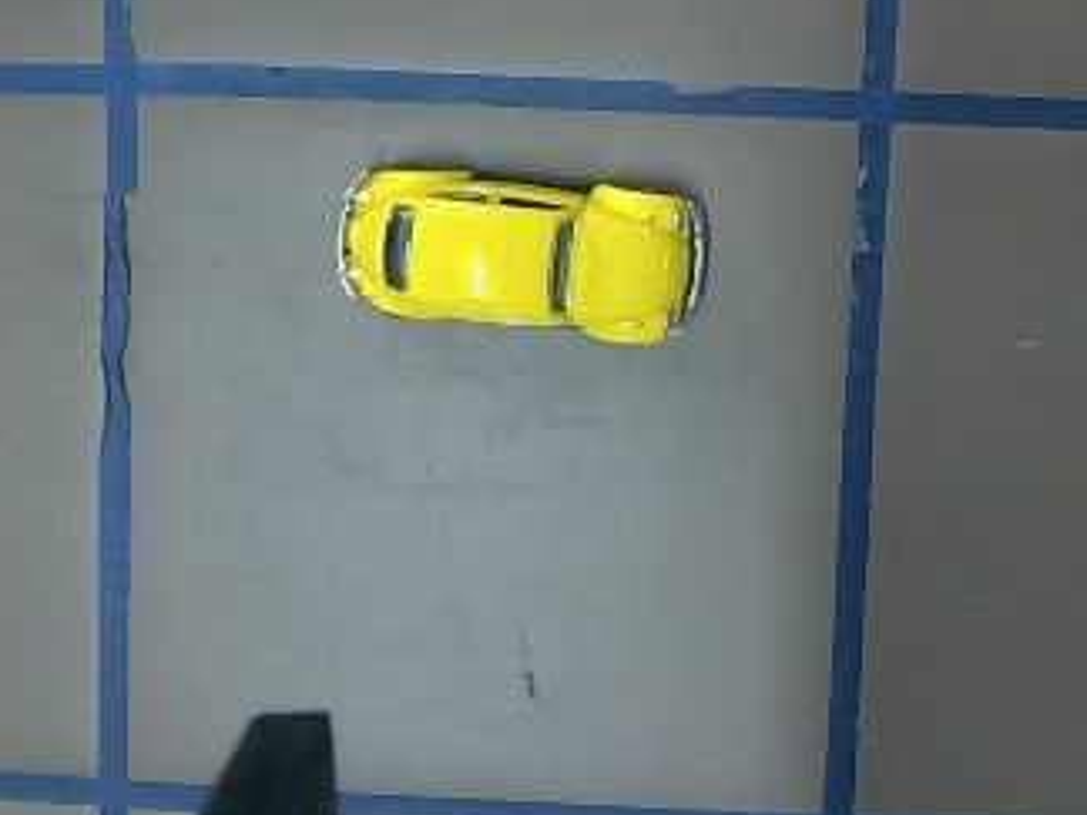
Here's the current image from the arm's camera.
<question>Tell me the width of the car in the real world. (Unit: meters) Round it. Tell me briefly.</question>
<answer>That'd be about 0.04 metres.</answer>
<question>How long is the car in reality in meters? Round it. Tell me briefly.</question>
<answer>I'd guess 0.11 metres.</answer>
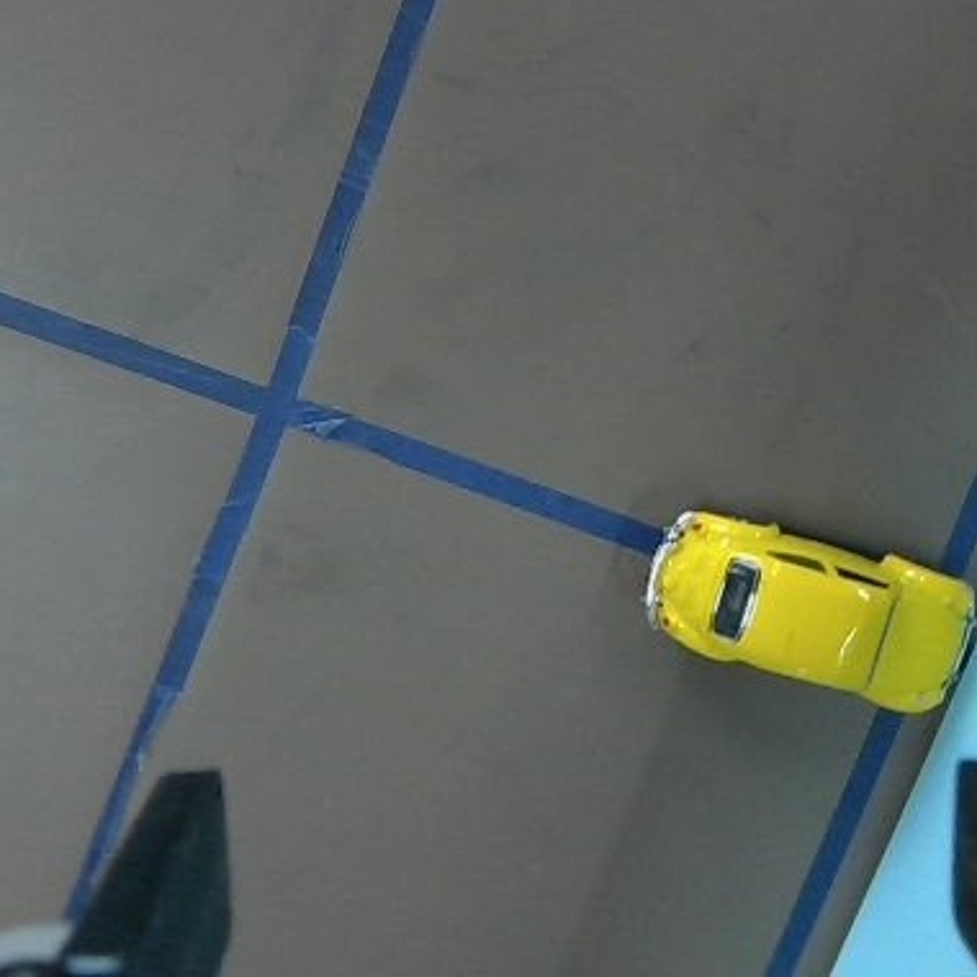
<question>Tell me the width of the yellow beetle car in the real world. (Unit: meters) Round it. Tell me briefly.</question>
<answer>That'd be about 0.04 metres.</answer>
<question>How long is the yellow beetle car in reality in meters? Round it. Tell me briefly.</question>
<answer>I'd guess 0.11 metres.</answer>
